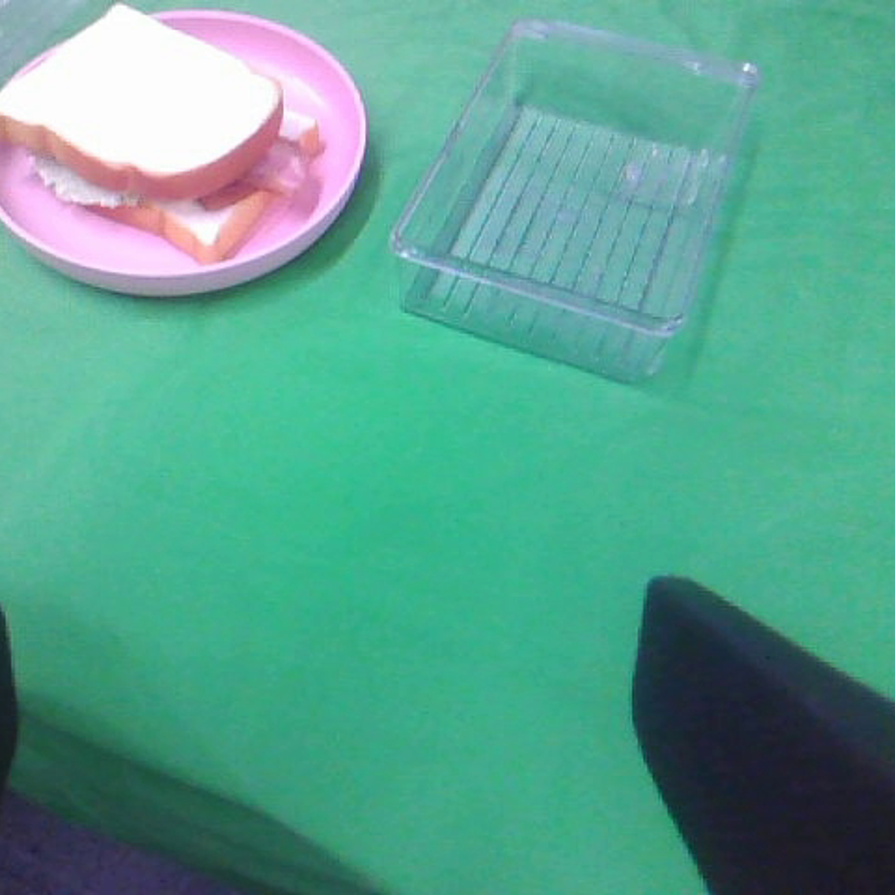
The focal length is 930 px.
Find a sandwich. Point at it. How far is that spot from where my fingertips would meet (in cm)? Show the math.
Where the fingertips would meet: pixel (311, 657), depth ≈ 12.0 cm
Sandwich: pixel (150, 129), depth ≈ 46.0 cm
Ahead = object depth - fingertip depth = 46.0 - 12.0 = 34.0 cm
Right of the fingertips ≈ -7.9 cm
Down from the fingertips ≈ -17.2 cm
Distance = √(ahead² + right² + down²) = √(34.0² + (-7.9)² + (-17.2)²) = 38.9 cm
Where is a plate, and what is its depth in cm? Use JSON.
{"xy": [105, 252], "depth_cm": 47.8}
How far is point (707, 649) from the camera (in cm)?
10.0
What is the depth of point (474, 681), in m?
0.354
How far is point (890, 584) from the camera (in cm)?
37.3
